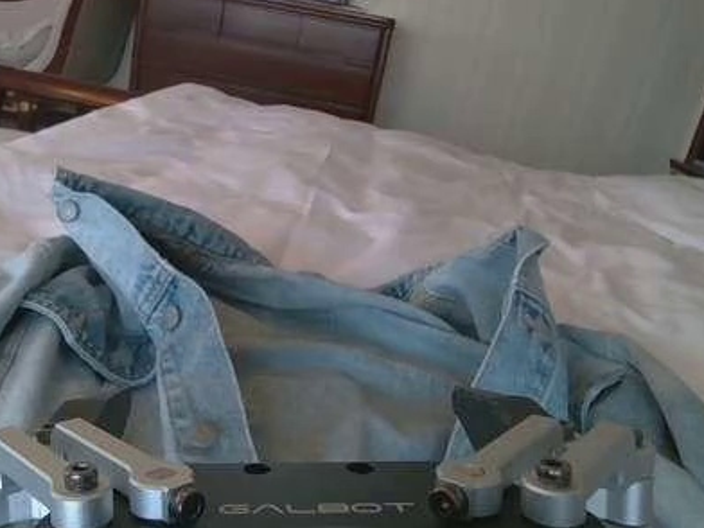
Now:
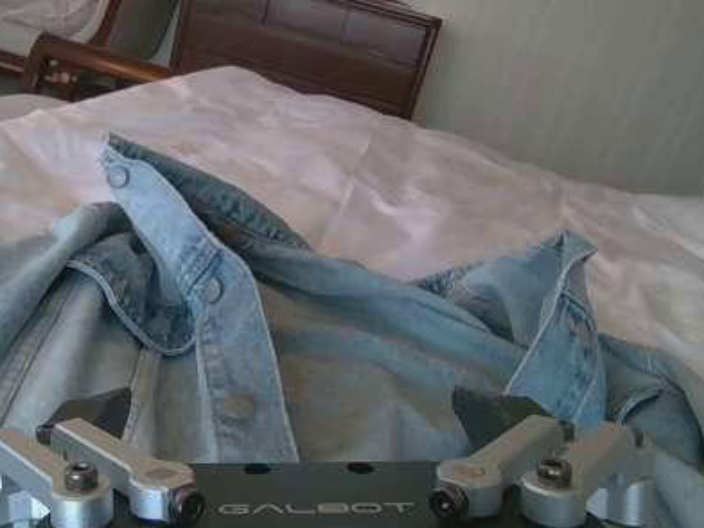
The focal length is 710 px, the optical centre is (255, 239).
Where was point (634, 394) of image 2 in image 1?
[597, 382]
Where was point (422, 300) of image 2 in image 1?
[385, 306]
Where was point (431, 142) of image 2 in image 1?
[391, 143]
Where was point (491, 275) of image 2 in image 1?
[451, 275]
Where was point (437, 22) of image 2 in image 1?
[390, 22]
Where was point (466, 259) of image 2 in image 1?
[428, 260]
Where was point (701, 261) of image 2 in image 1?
[662, 239]
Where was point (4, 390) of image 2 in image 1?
out of view
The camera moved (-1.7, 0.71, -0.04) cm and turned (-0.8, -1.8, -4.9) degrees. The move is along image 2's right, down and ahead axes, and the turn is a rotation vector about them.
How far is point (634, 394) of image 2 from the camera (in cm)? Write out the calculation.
In image 1: (597, 382)
Lens distortion: small
With the camera's turn undone = (597, 382) rotated by (0.8, 1.8, 4.9) degrees = (610, 404)
Disparity in x = 610 - 634 = -24 px
Pixels from centre = 610 - 255 = 355 px
Depth = (focal length · move right - pixels from centre · move ahead) / disparity = (710 · (-1.7) - 355 · (-0.04)) / (-24) = (-1207 - (-14.2)) / (-24) = -1192.8 / (-24) = 49.7 cm
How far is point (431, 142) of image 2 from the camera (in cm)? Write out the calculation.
In image 1: (391, 143)
Lens distortion: small
With the camera's turn undone = (391, 143) rotated by (0.8, 1.8, 4.9) degrees = (423, 145)
Disparity in x = 423 - 431 = -8 px, too small to triangulate
Depth ≈ 155.7 cm
